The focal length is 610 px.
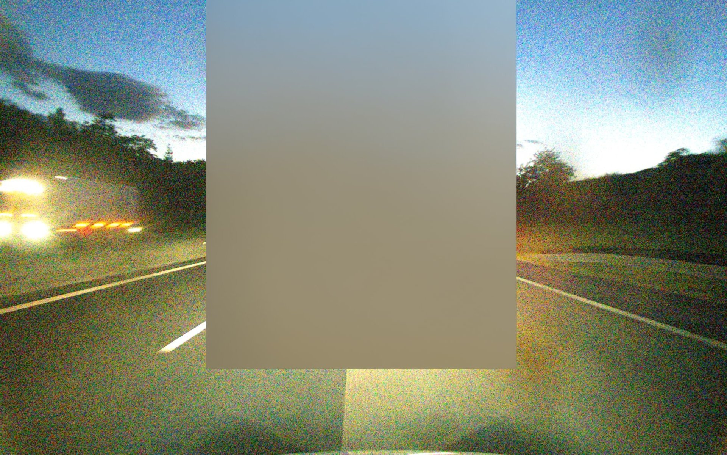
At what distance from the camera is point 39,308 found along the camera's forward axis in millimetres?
10796

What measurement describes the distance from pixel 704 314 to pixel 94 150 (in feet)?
219

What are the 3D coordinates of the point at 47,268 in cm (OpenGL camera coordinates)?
(-752, -99, -1429)

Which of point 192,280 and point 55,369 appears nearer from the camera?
point 55,369

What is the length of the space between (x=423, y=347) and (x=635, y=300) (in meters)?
7.40

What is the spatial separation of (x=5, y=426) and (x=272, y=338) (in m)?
3.99

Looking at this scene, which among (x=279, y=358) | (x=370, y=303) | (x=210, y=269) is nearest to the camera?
(x=279, y=358)

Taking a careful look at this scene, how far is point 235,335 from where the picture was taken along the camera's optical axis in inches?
333

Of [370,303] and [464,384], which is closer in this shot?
[464,384]

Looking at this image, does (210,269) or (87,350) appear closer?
(87,350)

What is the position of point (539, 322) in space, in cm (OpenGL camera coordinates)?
(281, -156, -1011)

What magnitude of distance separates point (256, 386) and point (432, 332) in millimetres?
3817

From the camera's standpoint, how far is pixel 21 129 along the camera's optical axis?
5503 centimetres

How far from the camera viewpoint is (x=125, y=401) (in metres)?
5.24

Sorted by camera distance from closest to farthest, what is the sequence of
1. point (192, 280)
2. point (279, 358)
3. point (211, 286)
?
1. point (279, 358)
2. point (211, 286)
3. point (192, 280)

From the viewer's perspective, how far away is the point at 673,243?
24921mm

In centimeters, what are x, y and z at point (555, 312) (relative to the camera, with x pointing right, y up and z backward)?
(344, -156, -1130)

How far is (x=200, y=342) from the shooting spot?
26.2 feet

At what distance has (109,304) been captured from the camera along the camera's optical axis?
453 inches

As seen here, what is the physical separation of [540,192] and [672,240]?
1053 inches

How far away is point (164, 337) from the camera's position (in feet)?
27.1

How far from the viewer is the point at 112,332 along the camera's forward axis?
343 inches

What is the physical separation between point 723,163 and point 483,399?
2080 cm
